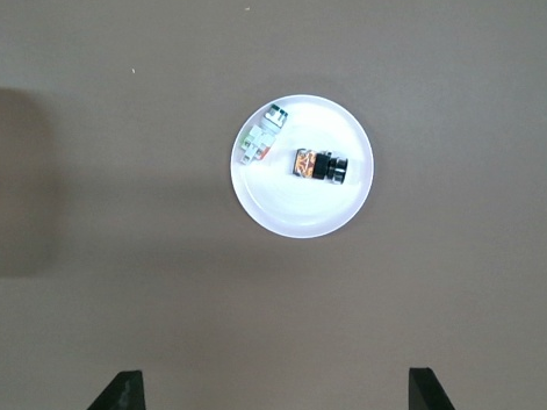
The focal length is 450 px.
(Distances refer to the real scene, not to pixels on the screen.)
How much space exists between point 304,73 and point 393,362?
1.364 feet

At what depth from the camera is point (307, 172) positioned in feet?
1.871

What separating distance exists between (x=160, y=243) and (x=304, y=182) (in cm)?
21.4

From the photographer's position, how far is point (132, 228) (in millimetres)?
628

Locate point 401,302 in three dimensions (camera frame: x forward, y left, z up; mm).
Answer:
(609, -177, -135)

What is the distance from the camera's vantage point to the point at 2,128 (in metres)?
0.624

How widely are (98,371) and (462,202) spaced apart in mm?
568

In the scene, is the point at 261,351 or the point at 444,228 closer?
the point at 444,228

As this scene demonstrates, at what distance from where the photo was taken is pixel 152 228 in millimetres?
626

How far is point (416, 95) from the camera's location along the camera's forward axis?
22.40 inches

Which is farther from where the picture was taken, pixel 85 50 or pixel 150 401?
pixel 150 401

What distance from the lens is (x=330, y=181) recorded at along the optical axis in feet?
1.935

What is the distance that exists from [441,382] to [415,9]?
508 mm

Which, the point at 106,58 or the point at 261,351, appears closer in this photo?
the point at 106,58

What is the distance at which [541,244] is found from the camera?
22.83 inches

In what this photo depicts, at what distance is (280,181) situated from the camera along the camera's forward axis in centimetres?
59.9

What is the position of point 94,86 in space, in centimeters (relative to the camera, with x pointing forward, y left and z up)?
(60.5, 23.3, 15.4)

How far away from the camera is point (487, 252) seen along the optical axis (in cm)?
58.8

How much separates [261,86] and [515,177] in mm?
353

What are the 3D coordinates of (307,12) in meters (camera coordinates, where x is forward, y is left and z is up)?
(0.567, -0.043, 0.243)

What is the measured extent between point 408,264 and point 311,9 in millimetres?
355
